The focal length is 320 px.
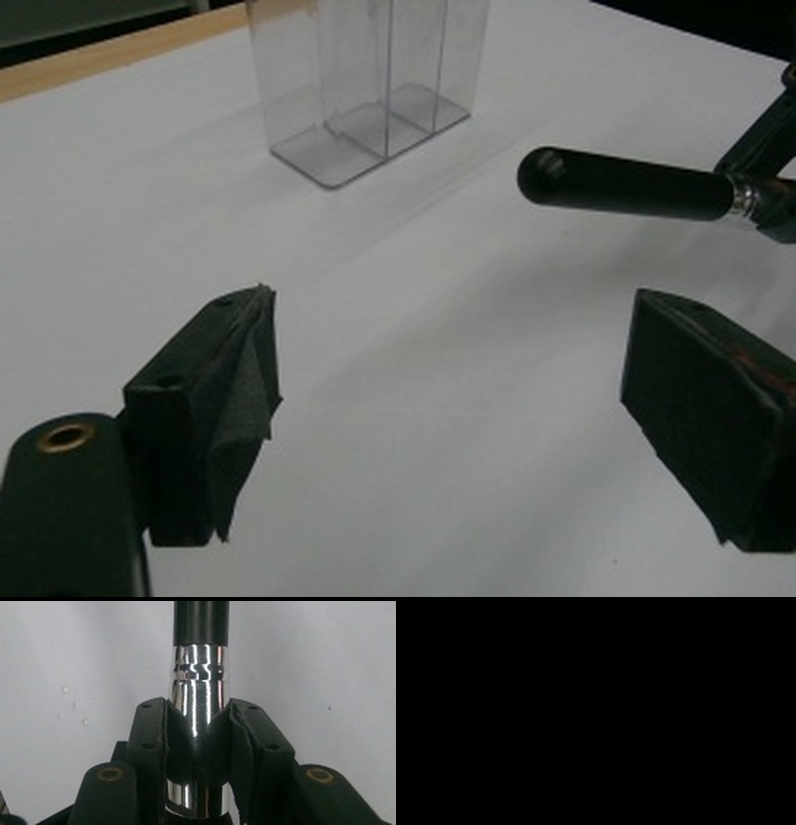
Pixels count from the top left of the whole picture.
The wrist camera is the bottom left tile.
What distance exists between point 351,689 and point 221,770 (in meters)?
0.117

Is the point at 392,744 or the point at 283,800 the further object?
the point at 392,744

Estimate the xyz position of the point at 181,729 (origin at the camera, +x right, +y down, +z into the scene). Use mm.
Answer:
(-4, 4, 84)

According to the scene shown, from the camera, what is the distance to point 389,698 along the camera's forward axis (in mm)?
172

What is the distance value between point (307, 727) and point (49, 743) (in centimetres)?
13.6

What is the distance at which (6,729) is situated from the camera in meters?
0.164

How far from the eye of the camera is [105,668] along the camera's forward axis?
171 mm

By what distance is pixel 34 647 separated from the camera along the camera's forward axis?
172mm

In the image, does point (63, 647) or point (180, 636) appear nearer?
point (180, 636)

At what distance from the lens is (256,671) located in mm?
173

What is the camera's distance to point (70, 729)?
165mm

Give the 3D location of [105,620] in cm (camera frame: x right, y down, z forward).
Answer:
(-5.2, -5.2, 17.6)

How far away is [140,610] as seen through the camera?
0.177m

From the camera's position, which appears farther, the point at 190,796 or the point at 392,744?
the point at 392,744

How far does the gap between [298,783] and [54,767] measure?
13.6cm

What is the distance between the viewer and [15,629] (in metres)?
0.174

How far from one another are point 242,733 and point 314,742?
0.328 ft

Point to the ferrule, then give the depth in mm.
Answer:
(196, 696), 82 mm
